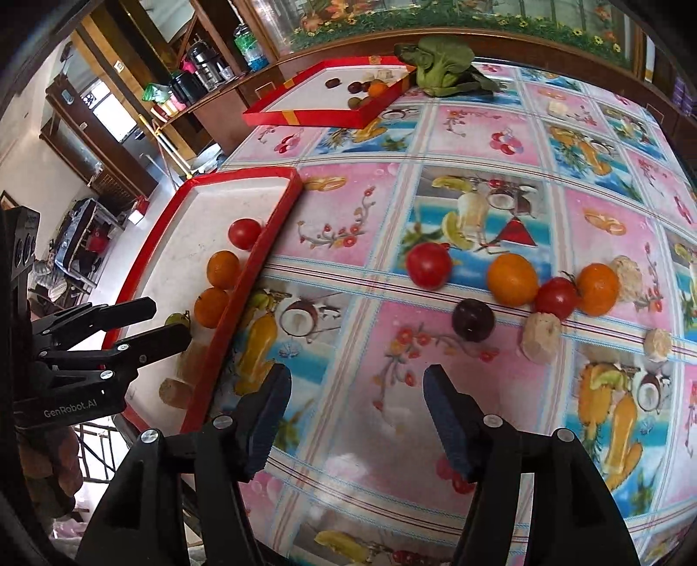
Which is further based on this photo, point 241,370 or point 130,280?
point 130,280

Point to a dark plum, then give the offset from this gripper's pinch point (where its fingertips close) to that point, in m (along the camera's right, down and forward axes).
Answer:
(473,320), offset (0.067, -0.024, 0.015)

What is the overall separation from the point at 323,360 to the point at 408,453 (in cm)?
8.5

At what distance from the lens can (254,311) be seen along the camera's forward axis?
8.63 inches

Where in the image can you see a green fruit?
(176, 318)

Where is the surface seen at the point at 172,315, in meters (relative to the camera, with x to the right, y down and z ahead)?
(-0.174, 0.016, 0.212)

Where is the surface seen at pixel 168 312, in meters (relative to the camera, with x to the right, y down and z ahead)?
(-0.204, 0.015, 0.242)

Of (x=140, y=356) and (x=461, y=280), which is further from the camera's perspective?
(x=461, y=280)

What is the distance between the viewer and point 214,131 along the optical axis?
124.6 cm

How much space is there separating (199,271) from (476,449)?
287 mm

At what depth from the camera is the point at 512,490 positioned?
4.4 centimetres

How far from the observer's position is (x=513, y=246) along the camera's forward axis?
0.177 metres

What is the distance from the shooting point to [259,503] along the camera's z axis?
0.475 ft

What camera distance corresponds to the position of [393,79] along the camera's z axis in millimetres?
331

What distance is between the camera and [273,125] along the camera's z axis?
0.368m

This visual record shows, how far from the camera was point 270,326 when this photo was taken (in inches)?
8.17

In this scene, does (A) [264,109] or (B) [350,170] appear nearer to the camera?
(B) [350,170]

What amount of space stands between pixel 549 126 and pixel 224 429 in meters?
0.420
